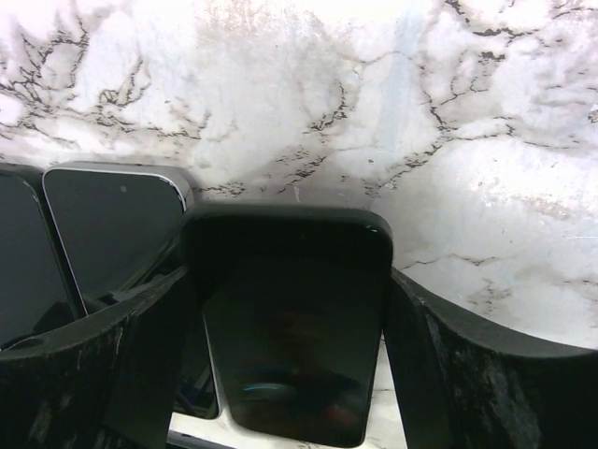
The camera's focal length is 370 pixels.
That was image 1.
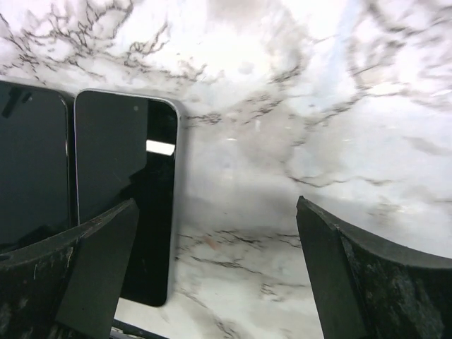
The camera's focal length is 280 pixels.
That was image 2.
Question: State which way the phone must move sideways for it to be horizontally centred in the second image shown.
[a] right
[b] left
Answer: a

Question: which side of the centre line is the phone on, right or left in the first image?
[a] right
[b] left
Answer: b

